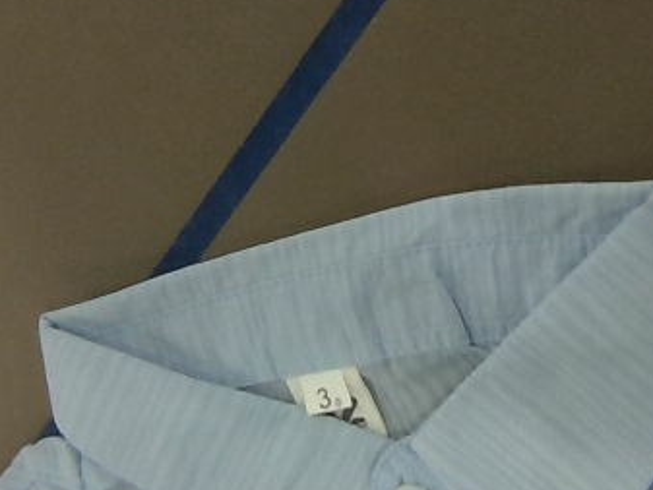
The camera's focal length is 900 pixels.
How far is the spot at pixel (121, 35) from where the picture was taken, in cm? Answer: 27.4 cm.
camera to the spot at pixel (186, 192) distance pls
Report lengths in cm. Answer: 27.7 cm.
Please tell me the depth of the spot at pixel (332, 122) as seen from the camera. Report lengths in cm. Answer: 25.4 cm.
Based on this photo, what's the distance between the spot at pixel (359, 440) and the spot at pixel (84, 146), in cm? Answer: 12.4 cm.
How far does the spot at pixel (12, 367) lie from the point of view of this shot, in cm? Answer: 31.7 cm.
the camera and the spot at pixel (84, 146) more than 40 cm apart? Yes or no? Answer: No.
